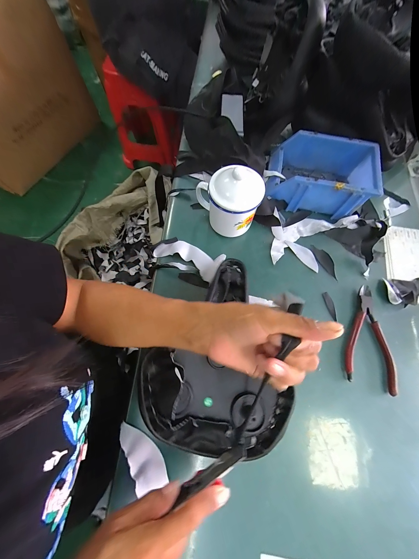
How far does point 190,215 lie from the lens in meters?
0.397

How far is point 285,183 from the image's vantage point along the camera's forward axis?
1.144ft

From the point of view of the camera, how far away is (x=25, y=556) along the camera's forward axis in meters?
0.130

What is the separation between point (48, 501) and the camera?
0.144 meters

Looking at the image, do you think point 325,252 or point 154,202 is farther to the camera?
point 154,202

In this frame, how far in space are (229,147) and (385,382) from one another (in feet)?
1.577

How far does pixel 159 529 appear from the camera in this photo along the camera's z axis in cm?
16.6

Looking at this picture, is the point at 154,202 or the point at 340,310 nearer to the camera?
the point at 340,310

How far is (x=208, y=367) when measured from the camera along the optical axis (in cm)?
26.6

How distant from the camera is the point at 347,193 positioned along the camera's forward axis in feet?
1.133

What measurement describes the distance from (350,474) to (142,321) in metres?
0.333

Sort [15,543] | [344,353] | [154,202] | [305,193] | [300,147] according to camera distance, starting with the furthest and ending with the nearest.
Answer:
1. [154,202]
2. [300,147]
3. [305,193]
4. [344,353]
5. [15,543]

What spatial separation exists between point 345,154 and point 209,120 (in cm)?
27.1

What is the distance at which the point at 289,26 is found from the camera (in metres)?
0.353

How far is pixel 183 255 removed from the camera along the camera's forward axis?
0.358 m

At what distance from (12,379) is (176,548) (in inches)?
7.77

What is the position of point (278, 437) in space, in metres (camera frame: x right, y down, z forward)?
(0.078, 0.177, 0.229)

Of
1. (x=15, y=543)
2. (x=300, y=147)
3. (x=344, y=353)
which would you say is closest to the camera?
(x=15, y=543)

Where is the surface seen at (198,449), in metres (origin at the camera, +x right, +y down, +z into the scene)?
(-0.013, 0.199, 0.239)

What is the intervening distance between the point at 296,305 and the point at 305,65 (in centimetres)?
45.8

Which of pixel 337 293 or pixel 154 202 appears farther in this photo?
pixel 154 202

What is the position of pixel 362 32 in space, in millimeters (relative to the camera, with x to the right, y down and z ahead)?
(228, -368, 304)

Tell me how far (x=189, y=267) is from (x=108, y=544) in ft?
0.970
